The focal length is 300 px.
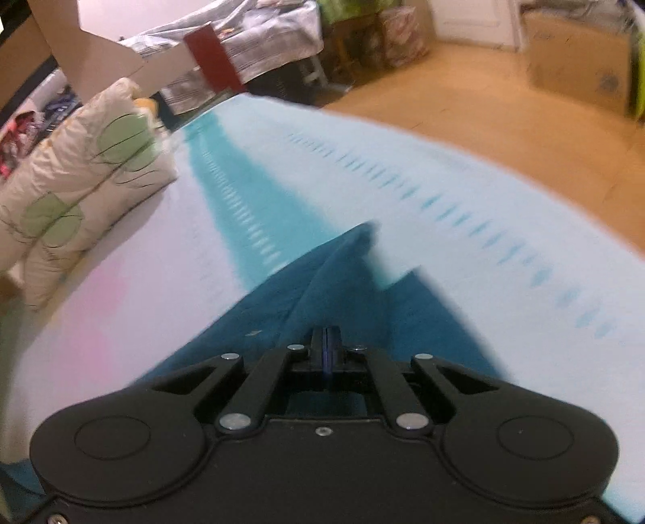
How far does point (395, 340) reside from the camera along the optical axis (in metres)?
0.215

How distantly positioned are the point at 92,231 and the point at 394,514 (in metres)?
0.733

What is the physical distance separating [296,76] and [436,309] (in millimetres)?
1564

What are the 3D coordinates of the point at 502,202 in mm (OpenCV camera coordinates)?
(171, -68, 259)

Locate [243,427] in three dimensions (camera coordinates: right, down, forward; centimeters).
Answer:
(-1.7, 3.2, 5.4)

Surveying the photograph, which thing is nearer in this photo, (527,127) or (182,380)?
(182,380)

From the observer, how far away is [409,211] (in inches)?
11.51

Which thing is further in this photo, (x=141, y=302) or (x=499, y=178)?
(x=141, y=302)

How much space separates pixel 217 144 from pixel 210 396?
2.141 feet

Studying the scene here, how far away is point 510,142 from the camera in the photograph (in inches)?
31.05

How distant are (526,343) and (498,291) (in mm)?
49

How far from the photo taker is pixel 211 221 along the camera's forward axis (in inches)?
16.01

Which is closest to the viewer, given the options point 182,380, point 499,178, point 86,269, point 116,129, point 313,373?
point 182,380

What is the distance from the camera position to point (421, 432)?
5.3 cm

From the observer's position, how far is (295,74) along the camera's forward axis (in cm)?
134.4

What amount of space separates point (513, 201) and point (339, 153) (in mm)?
241

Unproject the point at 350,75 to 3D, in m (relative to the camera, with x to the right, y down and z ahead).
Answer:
(0.121, -1.112, 1.465)

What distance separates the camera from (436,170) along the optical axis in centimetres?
31.7

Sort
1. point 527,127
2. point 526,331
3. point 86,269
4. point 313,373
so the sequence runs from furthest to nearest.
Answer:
1. point 527,127
2. point 86,269
3. point 526,331
4. point 313,373

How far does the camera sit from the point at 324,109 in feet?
4.479

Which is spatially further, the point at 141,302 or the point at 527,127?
the point at 527,127

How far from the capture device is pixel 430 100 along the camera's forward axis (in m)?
1.097

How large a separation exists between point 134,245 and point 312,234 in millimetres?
363
